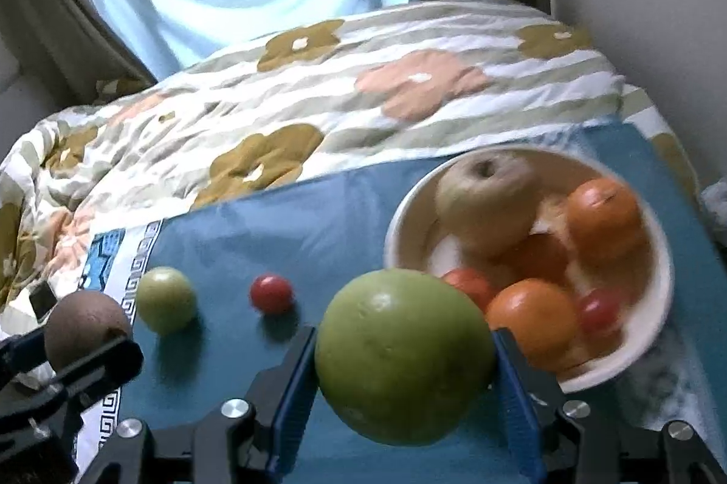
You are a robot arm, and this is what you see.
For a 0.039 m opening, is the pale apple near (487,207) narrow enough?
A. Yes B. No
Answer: B
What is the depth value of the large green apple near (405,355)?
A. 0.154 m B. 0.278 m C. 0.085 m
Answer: C
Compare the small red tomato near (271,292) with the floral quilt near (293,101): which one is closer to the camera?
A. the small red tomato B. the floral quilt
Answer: A
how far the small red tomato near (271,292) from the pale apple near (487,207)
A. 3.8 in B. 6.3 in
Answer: B
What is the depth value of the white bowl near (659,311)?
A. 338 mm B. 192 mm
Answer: B
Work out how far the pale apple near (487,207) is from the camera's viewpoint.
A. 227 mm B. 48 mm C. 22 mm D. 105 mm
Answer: A
